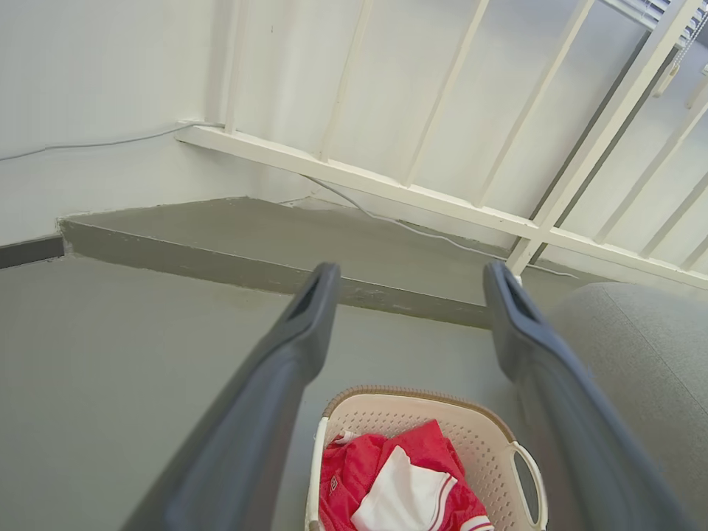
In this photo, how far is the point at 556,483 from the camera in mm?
59

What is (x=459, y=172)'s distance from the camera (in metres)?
1.07

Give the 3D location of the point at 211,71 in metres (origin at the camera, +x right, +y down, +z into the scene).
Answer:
(-0.267, -0.366, 0.697)

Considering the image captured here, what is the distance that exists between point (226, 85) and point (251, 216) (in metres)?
0.29

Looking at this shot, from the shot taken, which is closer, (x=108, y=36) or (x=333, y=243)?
(x=108, y=36)

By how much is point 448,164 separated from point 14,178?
3.095 ft

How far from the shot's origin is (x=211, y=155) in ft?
2.68

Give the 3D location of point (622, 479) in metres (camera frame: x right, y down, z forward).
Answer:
(0.040, 0.032, 0.049)

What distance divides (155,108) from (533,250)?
0.92 m

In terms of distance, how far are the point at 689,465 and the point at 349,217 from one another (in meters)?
0.86

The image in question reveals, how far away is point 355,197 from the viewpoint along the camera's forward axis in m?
1.05

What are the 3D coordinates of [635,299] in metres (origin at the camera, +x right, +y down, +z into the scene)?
(0.475, 0.058, 0.558)

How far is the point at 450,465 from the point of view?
1.677 ft

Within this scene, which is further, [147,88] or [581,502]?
[147,88]

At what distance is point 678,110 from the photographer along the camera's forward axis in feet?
2.80

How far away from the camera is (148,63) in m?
0.62

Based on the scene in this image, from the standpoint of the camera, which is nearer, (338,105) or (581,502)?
(581,502)

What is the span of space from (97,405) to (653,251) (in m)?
1.36

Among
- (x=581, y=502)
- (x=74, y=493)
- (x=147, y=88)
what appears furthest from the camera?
(x=147, y=88)

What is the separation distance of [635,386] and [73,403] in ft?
2.58

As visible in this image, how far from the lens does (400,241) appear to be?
3.292 feet

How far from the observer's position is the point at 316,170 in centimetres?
79.0

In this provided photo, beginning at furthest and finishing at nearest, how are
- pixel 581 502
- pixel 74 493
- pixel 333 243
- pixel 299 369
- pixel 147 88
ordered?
pixel 333 243 → pixel 147 88 → pixel 74 493 → pixel 299 369 → pixel 581 502
